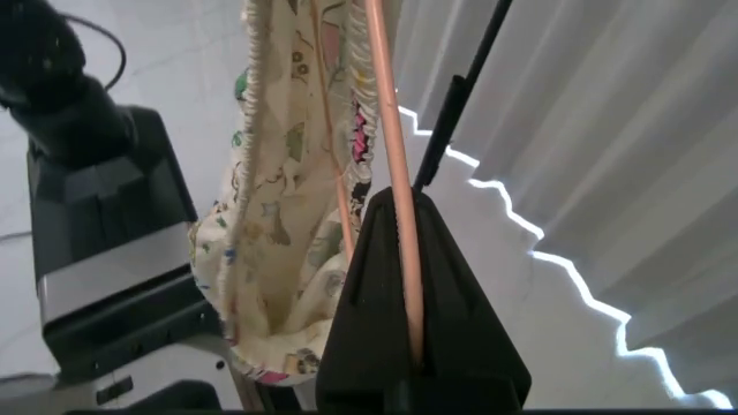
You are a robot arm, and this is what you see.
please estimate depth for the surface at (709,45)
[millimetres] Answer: About 897 mm
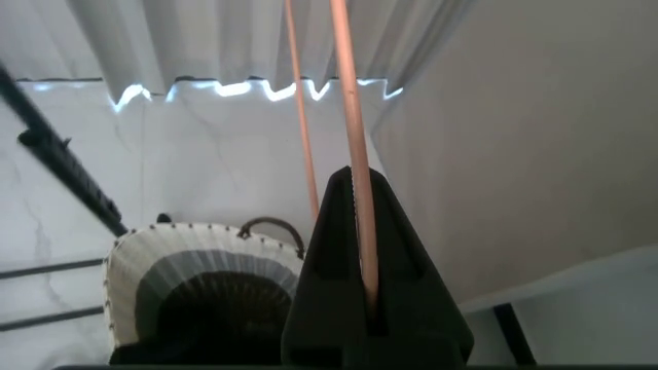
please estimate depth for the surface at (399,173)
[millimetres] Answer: About 1350 mm
